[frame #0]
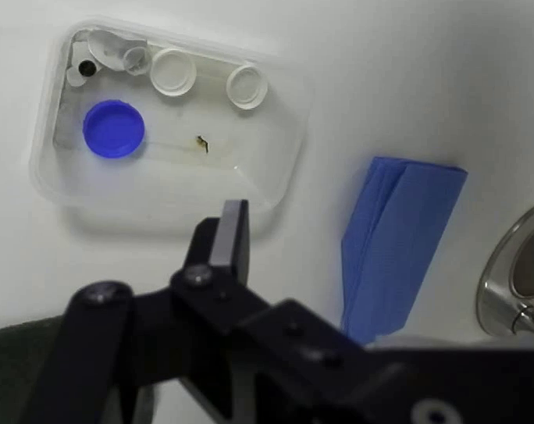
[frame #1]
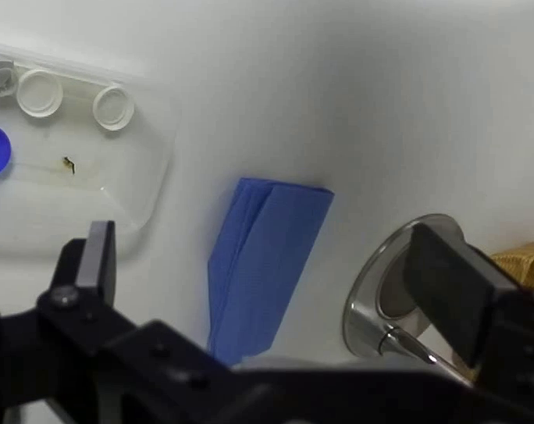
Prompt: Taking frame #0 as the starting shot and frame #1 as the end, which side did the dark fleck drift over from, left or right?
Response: right

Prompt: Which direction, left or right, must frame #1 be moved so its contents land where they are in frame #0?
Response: right

